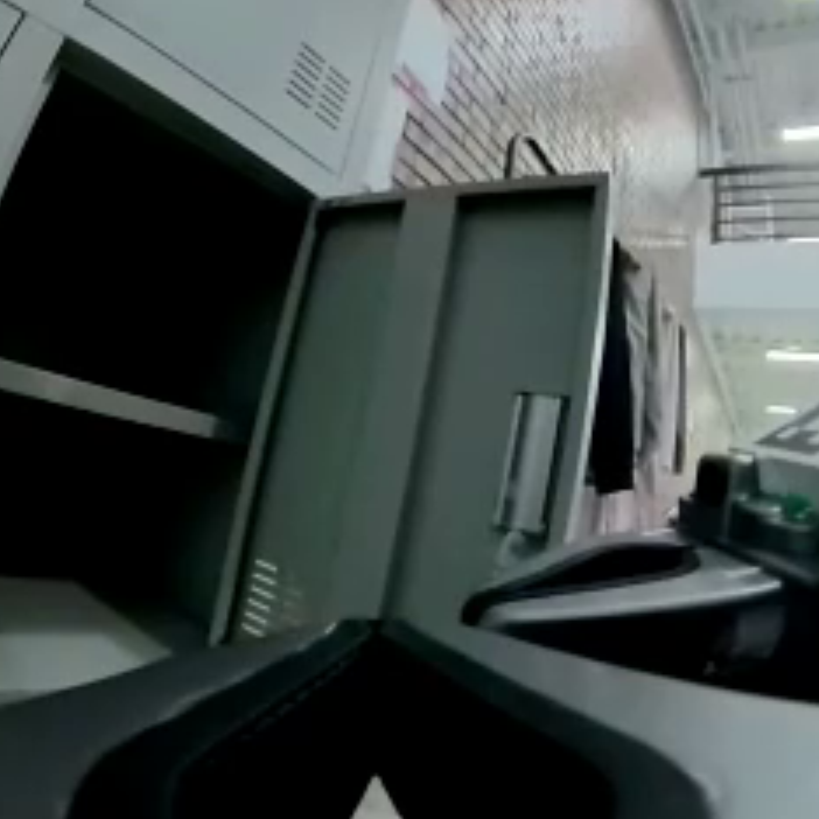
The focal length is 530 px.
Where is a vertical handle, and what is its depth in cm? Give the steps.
Position in the image: (530, 446)
Edges: (520, 530), (540, 395)
Size in pixels = √((540 − 520)² + (530 − 395)²) = 136 px
Physical size ≈ 8.8 cm
Depth = focal length × physical size / size in pixels = 530 × 8.8 / 136 = 34.3 cm
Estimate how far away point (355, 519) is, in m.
0.378
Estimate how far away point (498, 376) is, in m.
0.355
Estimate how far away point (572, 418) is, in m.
0.324
